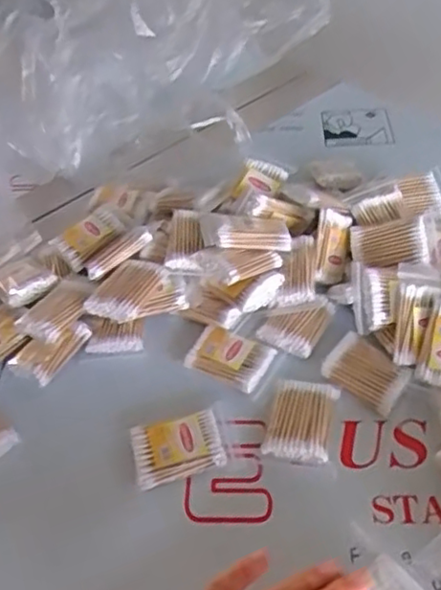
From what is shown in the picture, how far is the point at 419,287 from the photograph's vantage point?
22.62 inches

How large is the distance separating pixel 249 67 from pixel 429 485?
713 mm

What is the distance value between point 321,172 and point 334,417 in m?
0.311

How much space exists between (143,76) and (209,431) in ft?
1.633

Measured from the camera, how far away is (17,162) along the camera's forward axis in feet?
2.422

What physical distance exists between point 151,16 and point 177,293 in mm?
361

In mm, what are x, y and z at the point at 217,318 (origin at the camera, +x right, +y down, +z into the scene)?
(-3, 23, 622)

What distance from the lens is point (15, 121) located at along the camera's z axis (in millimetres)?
719

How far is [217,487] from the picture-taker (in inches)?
20.80

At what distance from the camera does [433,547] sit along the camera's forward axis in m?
0.436

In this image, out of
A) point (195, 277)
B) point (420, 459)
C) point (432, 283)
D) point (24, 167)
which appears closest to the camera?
point (420, 459)

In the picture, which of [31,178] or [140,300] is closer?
[140,300]

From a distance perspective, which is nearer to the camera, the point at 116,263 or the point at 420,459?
the point at 420,459

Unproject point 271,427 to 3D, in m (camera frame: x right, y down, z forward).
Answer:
(0.043, 0.112, 0.543)

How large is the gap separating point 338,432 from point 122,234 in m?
0.304

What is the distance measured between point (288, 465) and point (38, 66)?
1.806 feet

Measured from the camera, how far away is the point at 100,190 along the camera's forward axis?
30.05 inches

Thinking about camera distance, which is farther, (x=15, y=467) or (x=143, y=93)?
(x=143, y=93)

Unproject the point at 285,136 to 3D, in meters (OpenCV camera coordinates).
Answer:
(0.091, -0.220, 0.874)

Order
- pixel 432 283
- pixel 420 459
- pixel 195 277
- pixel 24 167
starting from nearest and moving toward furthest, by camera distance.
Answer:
pixel 420 459, pixel 432 283, pixel 195 277, pixel 24 167

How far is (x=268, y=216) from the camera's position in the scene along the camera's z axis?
2.184 ft

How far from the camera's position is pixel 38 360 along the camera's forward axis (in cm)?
60.2

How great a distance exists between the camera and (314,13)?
1.016 metres
